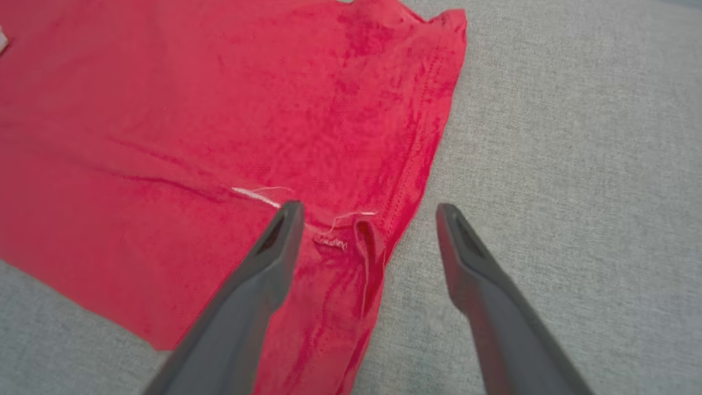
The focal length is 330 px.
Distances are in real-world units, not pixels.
The distance of pixel (175, 99) from pixel (116, 11) is about 0.100 m.
The z-distance from the camera to pixel (522, 236) is 0.161 m.
The z-distance from the camera to pixel (174, 227) is 0.168 m.
Of pixel (175, 99) and pixel (151, 301), the more remote from the camera is pixel (175, 99).
The z-distance from the camera to pixel (366, 375) is 0.144 m.
